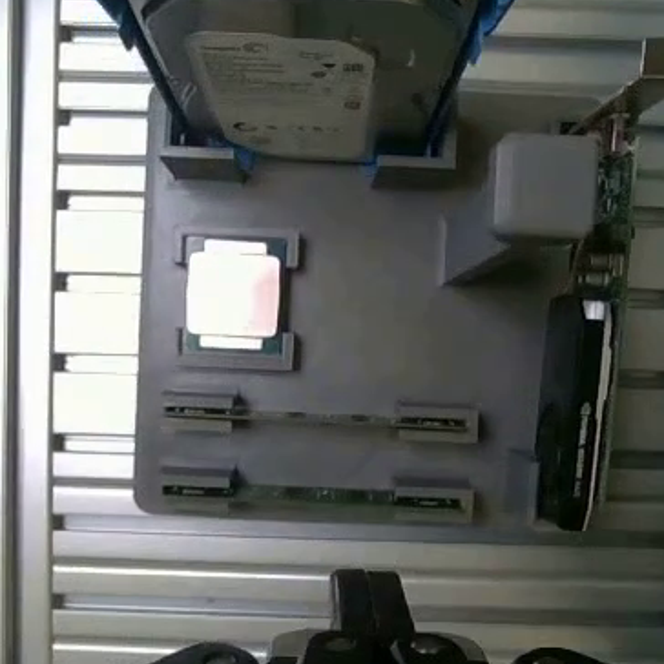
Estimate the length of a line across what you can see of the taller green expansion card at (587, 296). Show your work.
True size ≈ 15.5 cm
Edge pixels: (563, 527), (606, 123)
Size in pixels = √((606 - 563)² + (527 - 123)²) = 406 px
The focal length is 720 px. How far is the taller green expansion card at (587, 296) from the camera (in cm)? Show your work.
Depth = focal length · true size / size in pixels = 720 · 15.5 / 406 = 27.5 cm
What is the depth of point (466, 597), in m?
0.35
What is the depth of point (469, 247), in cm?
28.1
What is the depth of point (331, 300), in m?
0.34
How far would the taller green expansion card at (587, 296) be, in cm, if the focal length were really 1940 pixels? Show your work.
Depth = focal length · true size / size in pixels = 1940 · 15.5 / 406 = 74.1 cm
